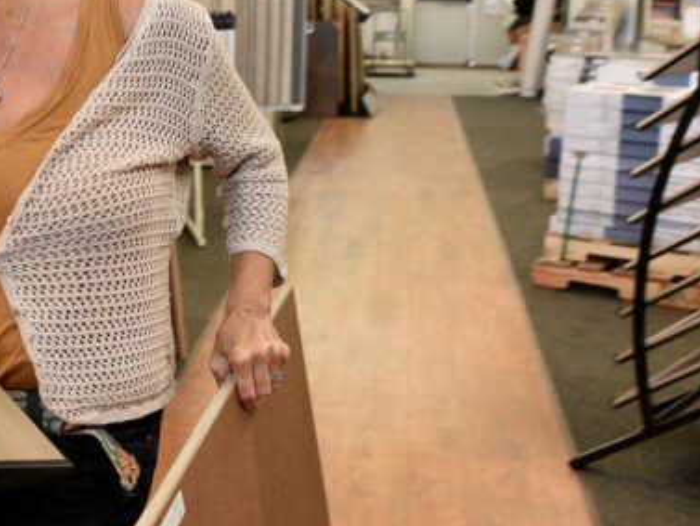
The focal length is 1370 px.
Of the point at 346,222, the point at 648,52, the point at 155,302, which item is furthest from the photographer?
the point at 648,52

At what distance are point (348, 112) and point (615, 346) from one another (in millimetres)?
7234

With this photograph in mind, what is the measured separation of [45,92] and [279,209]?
1.42 feet

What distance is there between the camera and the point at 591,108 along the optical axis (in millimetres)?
6094

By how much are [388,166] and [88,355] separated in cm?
818

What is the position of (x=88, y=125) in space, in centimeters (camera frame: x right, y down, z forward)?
(-29, -16, 152)

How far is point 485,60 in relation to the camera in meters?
19.1

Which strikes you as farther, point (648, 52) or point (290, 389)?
point (648, 52)

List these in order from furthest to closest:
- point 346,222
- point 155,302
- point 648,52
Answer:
point 648,52, point 346,222, point 155,302

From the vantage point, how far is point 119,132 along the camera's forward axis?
1553mm

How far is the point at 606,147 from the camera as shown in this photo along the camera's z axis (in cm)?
606

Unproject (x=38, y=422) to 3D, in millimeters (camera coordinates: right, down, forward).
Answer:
(-359, 186, 1559)

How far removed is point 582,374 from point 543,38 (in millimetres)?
9887

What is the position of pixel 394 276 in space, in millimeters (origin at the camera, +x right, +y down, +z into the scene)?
(195, 60, 6448)

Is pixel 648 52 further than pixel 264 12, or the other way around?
pixel 648 52

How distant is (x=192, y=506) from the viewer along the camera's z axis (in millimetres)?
1385

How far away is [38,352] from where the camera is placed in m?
1.52

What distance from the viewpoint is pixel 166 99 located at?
5.29ft

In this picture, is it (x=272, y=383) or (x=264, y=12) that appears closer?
(x=272, y=383)

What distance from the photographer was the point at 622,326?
574 centimetres

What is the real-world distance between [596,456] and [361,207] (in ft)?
13.5

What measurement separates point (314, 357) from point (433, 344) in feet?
1.65

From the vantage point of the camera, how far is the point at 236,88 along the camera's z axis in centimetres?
177
